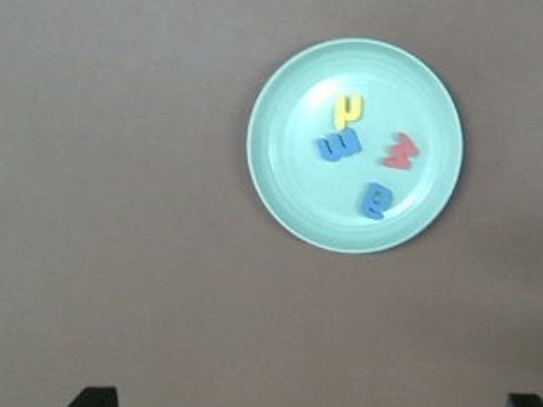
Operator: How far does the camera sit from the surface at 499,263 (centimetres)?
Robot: 62.2
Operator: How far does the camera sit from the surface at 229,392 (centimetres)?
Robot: 68.5
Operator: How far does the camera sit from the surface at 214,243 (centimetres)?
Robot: 66.6
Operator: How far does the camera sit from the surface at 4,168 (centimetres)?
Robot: 69.0
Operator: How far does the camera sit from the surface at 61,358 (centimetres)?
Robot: 70.8
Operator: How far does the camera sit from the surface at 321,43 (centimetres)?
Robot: 62.2
